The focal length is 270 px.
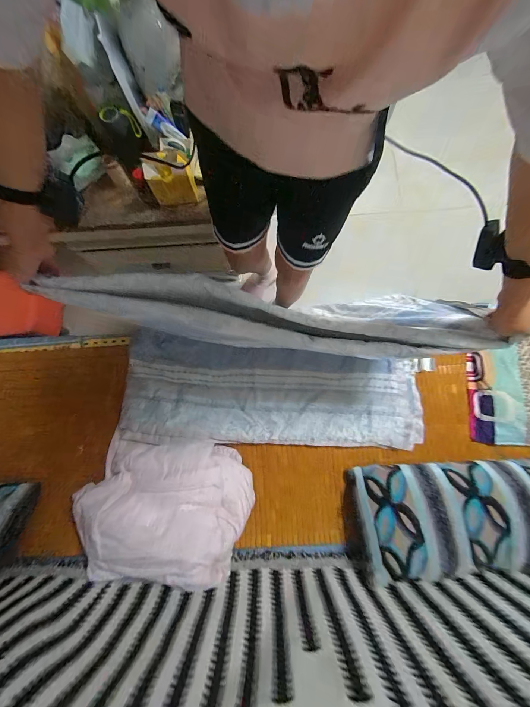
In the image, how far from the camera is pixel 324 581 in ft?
2.373

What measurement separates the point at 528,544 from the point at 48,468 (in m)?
1.407

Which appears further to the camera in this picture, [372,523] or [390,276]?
[390,276]

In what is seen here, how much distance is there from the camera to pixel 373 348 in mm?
593

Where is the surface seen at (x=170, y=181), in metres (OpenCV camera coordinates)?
(-0.266, -0.485, 0.770)

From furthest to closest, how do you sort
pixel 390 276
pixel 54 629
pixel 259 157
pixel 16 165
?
pixel 390 276
pixel 54 629
pixel 259 157
pixel 16 165

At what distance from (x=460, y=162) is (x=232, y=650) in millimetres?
1209

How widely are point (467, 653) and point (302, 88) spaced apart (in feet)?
2.990

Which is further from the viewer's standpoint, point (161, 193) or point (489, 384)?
point (489, 384)

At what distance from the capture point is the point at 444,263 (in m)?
1.259

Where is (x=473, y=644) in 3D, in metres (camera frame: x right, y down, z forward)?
(0.400, 0.560, 0.525)

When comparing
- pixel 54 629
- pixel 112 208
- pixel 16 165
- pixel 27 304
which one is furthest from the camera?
pixel 27 304

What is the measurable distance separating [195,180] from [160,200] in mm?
128

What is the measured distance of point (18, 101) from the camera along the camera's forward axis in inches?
13.55

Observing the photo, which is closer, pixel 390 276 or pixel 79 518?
pixel 79 518

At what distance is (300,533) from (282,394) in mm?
428

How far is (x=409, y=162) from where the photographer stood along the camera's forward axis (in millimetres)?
1340

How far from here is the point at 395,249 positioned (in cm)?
144.1

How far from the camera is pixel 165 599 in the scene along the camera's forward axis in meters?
0.709

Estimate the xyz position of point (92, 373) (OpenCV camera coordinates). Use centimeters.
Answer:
(-67.4, 7.9, 106.7)

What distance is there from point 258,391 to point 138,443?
1.357 ft

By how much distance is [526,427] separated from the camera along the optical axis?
83.7 cm

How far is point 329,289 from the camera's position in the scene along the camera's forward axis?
1650 millimetres
